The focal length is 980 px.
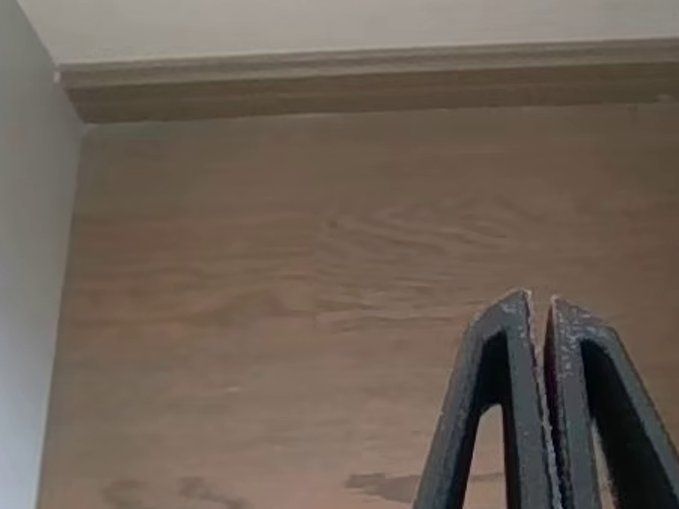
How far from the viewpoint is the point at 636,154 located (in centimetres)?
99.7

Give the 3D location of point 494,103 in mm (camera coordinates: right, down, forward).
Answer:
(167, -158, 1042)

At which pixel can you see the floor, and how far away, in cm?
(276, 405), 94.0 cm

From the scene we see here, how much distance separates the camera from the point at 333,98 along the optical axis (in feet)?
3.429

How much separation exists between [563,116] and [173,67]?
1.315 feet

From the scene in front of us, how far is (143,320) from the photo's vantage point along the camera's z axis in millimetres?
999

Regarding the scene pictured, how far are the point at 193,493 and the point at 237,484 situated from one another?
4.1 cm

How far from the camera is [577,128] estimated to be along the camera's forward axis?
101.9 centimetres

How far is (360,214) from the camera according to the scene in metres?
1.015

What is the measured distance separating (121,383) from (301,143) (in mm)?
308

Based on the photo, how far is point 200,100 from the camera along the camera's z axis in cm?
106.2

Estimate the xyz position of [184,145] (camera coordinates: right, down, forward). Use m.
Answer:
(-0.158, -0.112, 1.076)

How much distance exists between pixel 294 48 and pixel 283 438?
1.272 feet

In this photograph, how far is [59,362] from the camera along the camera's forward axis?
39.05 inches

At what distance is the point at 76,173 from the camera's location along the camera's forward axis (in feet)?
3.516
